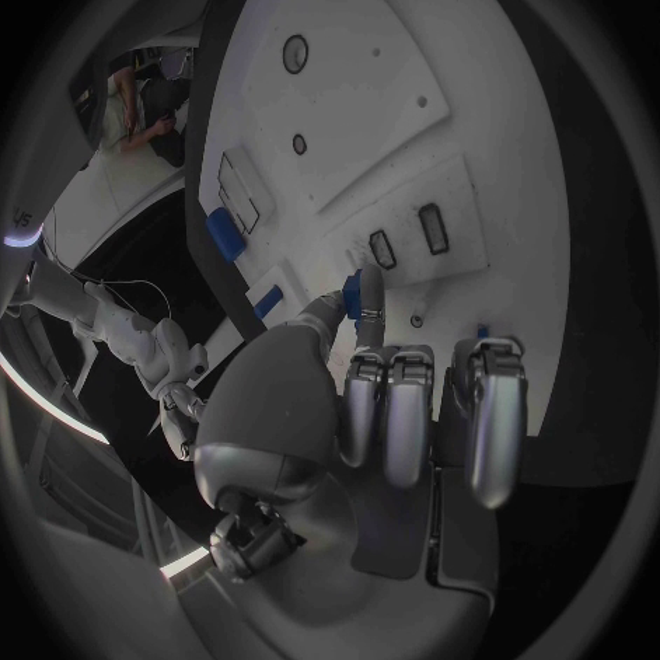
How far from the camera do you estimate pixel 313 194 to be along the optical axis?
5.16 inches

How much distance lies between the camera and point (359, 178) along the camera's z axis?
0.11 meters

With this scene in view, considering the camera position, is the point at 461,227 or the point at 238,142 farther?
the point at 238,142

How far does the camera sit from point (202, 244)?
40.7 cm

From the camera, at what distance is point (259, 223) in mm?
183

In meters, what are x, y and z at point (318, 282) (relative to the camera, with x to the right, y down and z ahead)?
(-0.012, -0.041, 0.205)

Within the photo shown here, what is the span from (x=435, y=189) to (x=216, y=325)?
5.821ft

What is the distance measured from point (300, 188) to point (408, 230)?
0.09 meters

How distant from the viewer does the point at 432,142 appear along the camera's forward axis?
0.07m

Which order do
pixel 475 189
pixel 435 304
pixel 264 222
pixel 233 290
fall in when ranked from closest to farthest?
pixel 475 189 → pixel 435 304 → pixel 264 222 → pixel 233 290

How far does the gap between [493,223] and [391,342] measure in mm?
129

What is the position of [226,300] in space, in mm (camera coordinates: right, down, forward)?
(-309, -70, 523)

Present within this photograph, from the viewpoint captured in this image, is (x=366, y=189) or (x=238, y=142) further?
(x=238, y=142)

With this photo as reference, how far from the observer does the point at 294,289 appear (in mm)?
225

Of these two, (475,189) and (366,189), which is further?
(366,189)

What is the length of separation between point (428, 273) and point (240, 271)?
0.32 m

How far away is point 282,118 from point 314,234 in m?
0.09

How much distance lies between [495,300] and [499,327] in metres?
0.02

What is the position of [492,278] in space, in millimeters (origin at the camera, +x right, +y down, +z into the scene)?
(99, -25, 90)

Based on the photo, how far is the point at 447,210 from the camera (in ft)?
0.27

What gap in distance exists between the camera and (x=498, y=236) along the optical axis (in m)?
0.08

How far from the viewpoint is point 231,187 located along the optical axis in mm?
168

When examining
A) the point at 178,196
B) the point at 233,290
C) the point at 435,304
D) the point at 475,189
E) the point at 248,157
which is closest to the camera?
the point at 475,189
